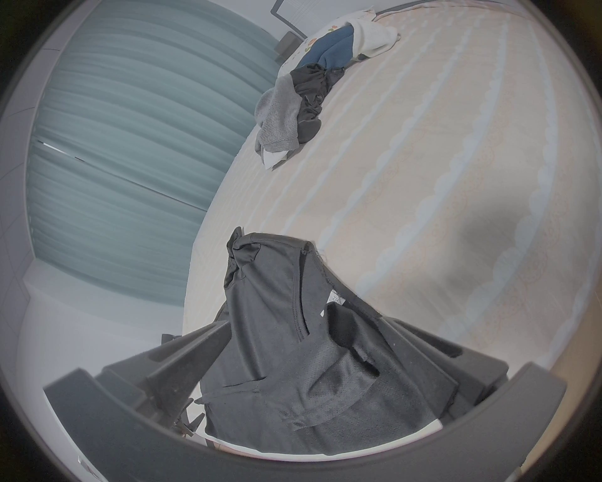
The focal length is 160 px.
Along the viewing direction, how far away is pixel x=236, y=123?
A: 551 mm B: 1132 mm C: 269 mm
Answer: B
nearer the camera? pixel x=317, y=298 or pixel x=400, y=297
A: pixel x=317, y=298 B: pixel x=400, y=297
Answer: B
Find the distance between pixel x=302, y=327 and the camera.
A: 330 mm B: 173 mm C: 90 mm
Answer: B
how far away is pixel x=236, y=123 from pixel x=400, y=297
A: 816 mm B: 3072 mm C: 1584 mm D: 5960 mm
Answer: C
Measure pixel x=336, y=306 to pixel x=302, y=327, straight line.
A: 58 mm B: 33 mm C: 101 mm D: 175 mm
Answer: A
Looking from the camera, how much further away is pixel x=176, y=312 than pixel x=336, y=306?
A: 4164 mm B: 1864 mm C: 2786 mm
Answer: B
Find the depth of pixel x=367, y=311.
A: 479 mm B: 131 mm C: 250 mm D: 68 mm
Answer: B
Length of the straight line joining pixel x=176, y=312 and pixel x=367, y=311?
A: 4269 mm B: 2923 mm
Answer: B
